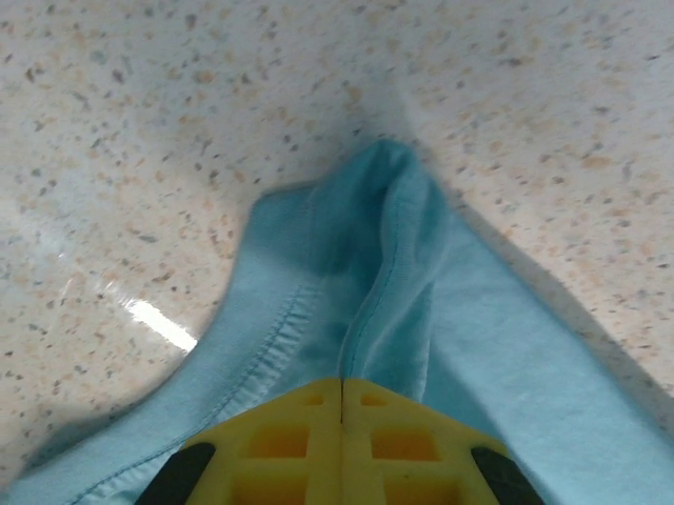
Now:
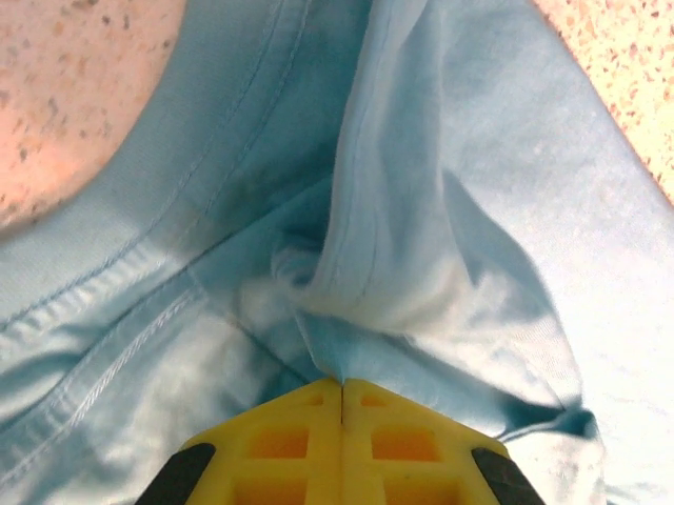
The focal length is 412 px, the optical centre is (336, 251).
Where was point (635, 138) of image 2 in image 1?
[652, 366]
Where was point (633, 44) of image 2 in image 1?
[640, 291]
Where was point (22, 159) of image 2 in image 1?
[108, 376]
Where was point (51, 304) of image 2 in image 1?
[114, 480]
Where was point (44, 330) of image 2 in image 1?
[108, 497]
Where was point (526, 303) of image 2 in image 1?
out of view
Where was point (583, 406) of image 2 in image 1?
out of view
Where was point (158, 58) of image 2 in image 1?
[208, 312]
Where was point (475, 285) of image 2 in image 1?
out of view
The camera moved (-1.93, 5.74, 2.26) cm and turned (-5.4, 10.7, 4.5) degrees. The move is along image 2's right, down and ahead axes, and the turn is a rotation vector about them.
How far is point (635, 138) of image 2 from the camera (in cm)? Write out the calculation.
In image 1: (652, 366)
Lens distortion: small
With the camera's turn undone = (652, 366) rotated by (5.4, -10.7, -4.5) degrees = (545, 296)
Parallax in y = 296 - 138 = 158 px
Pixels from centre = 296 - 251 = 45 px
Depth = (focal length * move down - pixels from centre * move ahead) / parallax = (412 * 5.74 - 45 * 2.26) / 158 = (2364.88 - 101.7) / 158 = 2263.18 / 158 = 14.3 cm
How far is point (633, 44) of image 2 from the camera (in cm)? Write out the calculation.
In image 1: (640, 291)
Lens distortion: small
With the camera's turn undone = (640, 291) rotated by (5.4, -10.7, -4.5) degrees = (535, 231)
Parallax in y = 231 - 44 = 187 px
Pixels from centre = 231 - 251 = -20 px
Depth = (focal length * move down - pixels from centre * move ahead) / parallax = (412 * 5.74 - (-20) * 2.26) / 187 = (2364.88 - (-45.2)) / 187 = 2410.08 / 187 = 12.9 cm
